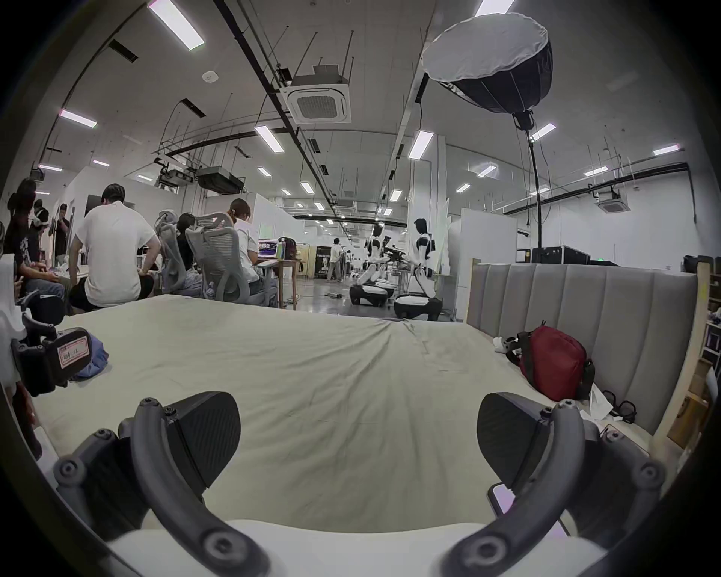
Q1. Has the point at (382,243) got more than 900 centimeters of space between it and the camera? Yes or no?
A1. No.

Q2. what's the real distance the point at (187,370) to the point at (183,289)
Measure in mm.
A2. Taking depth into account, the point at (187,370) and the point at (183,289) are 1585 millimeters apart.

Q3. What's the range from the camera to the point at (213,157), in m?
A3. The point at (213,157) is at a depth of 5.526 meters.

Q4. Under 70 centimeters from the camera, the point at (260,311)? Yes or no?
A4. No.

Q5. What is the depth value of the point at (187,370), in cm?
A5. The camera sees the point at (187,370) at a depth of 38.2 centimeters.

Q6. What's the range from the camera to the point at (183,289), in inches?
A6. From the lens, the point at (183,289) is about 57.5 inches away.

